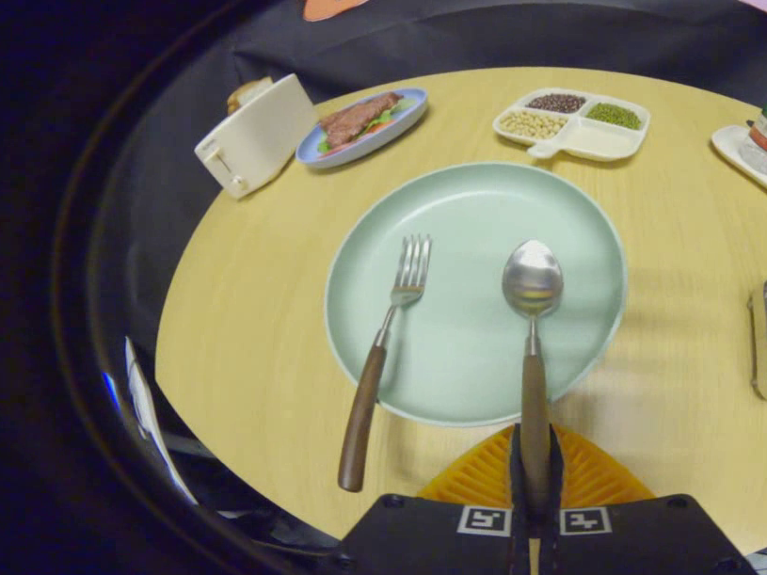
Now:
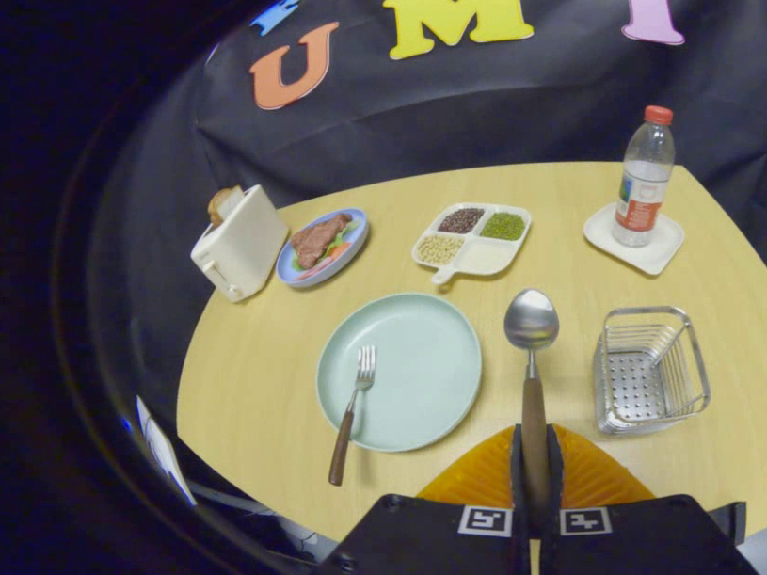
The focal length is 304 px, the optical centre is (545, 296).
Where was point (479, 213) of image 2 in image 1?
[580, 99]
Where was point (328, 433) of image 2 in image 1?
[338, 380]
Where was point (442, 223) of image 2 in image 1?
[532, 103]
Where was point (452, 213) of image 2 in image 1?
[543, 95]
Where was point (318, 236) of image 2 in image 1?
[358, 114]
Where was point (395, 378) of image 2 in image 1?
[459, 287]
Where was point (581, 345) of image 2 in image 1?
[732, 270]
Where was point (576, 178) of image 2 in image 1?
[682, 96]
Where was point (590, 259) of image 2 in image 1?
[723, 173]
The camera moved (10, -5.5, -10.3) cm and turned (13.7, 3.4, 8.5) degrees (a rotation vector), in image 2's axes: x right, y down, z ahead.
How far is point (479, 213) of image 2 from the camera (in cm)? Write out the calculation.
Match in image 1: (580, 99)
Lens distortion: too large to triangulate
Depth ≈ 48.2 cm
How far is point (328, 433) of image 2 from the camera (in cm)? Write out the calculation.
Match in image 1: (338, 380)
Lens distortion: too large to triangulate
Depth ≈ 24.9 cm
